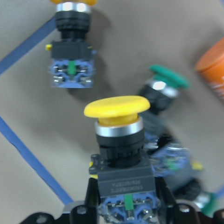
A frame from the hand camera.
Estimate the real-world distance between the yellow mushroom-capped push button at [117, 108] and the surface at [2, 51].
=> 13.9 cm.
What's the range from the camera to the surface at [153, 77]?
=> 18.7 cm.
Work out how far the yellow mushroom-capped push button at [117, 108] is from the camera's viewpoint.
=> 12.7 cm.
